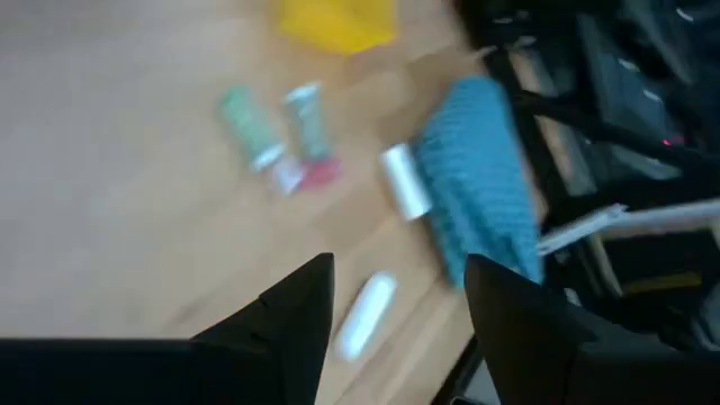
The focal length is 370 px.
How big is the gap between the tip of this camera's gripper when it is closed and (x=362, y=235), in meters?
0.274

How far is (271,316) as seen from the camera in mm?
67

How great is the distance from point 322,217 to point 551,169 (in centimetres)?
50.0

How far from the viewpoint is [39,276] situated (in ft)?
0.688

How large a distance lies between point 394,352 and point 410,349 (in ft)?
0.082

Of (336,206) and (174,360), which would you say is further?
(336,206)

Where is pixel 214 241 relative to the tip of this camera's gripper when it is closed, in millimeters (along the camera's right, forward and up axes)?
(-125, 171, -8)

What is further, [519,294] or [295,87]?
[295,87]

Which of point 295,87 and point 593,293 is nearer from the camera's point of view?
point 295,87

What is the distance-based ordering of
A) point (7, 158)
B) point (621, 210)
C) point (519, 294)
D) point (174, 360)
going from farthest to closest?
point (621, 210) → point (7, 158) → point (519, 294) → point (174, 360)

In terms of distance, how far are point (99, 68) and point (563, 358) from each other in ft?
1.011

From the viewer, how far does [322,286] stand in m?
0.085

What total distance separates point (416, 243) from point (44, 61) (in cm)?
36.5

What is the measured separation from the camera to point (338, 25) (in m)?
0.354

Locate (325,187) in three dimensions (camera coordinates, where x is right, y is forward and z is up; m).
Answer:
(-0.037, 0.361, 0.019)

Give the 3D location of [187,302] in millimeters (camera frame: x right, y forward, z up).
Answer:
(-126, 260, -68)

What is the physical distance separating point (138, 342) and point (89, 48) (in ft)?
0.953

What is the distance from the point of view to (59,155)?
224 mm

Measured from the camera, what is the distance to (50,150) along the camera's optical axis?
222 millimetres

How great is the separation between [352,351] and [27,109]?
294mm

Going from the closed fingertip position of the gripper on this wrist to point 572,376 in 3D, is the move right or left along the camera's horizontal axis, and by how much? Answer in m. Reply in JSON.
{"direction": "right", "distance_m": 0.025}

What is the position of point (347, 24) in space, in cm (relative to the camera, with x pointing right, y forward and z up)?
(-1.6, 35.8, 18.0)

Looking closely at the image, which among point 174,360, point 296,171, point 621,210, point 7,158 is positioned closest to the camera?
point 174,360

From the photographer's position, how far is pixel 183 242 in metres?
0.266

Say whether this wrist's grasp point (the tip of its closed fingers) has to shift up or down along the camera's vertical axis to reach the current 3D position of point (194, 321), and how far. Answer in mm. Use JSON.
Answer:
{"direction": "down", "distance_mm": 63}

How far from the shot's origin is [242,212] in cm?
29.9

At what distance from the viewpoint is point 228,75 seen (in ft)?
1.017
